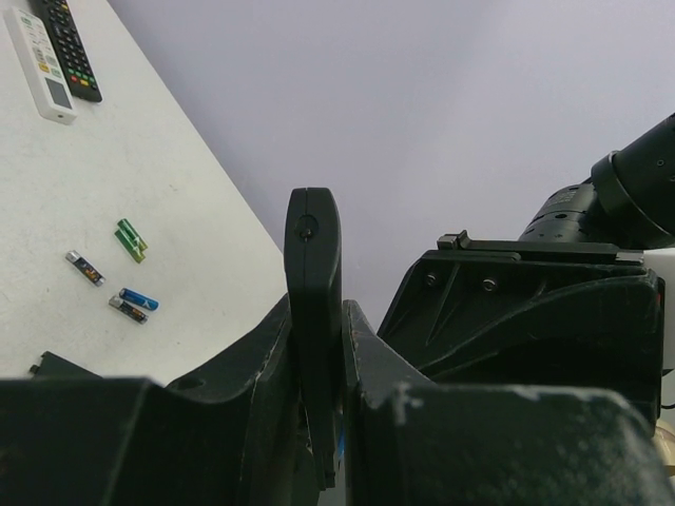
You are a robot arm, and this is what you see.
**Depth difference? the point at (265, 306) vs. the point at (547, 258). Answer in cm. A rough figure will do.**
49 cm.

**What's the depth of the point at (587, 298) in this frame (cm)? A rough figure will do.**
15 cm.

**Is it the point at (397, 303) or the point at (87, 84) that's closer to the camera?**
The point at (397, 303).

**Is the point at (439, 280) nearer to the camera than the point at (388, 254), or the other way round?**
The point at (439, 280).

